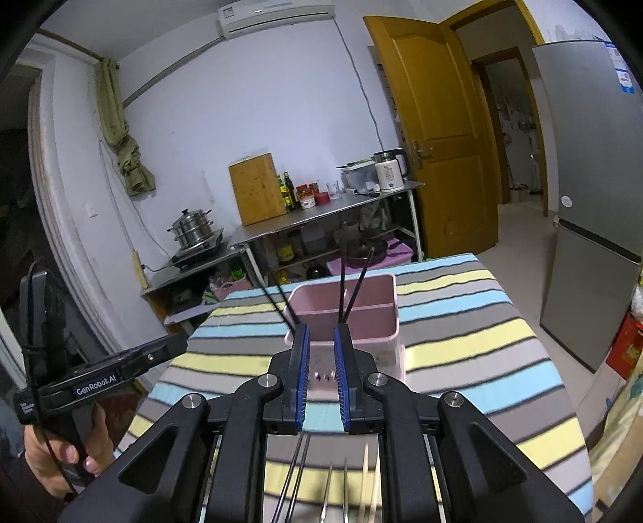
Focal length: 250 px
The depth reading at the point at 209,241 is 1.30 m.
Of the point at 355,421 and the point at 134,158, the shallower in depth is the point at 355,421.
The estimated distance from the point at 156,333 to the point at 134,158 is 1.18 m.
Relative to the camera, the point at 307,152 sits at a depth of 1.58 m.
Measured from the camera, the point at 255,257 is 1.41 m away.
